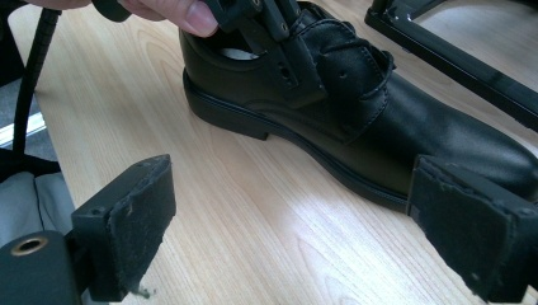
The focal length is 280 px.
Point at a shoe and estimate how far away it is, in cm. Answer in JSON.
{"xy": [360, 118], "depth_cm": 17.0}
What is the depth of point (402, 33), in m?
0.301
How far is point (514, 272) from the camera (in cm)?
6.2
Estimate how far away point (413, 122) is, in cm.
17.1
